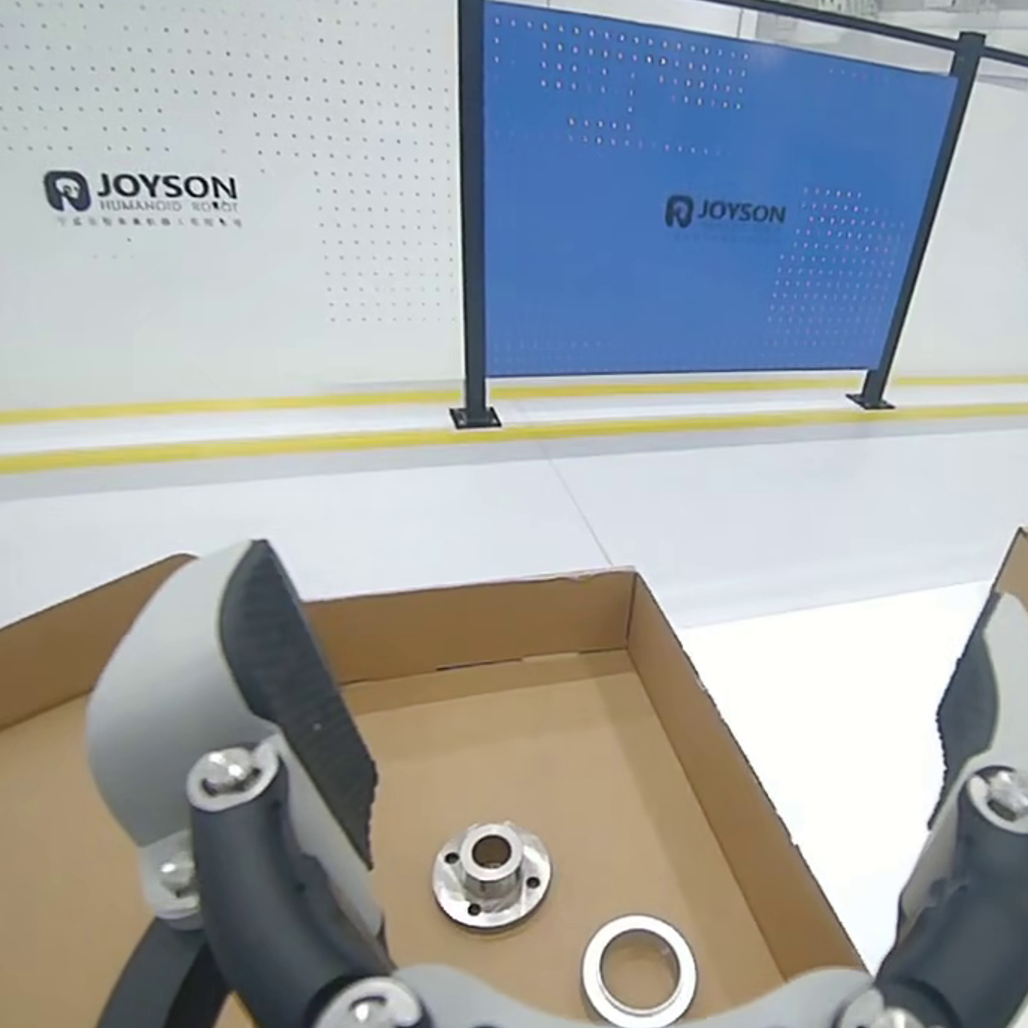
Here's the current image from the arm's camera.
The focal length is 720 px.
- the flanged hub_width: 5.8 centimeters.
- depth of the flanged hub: 33.2 centimeters.
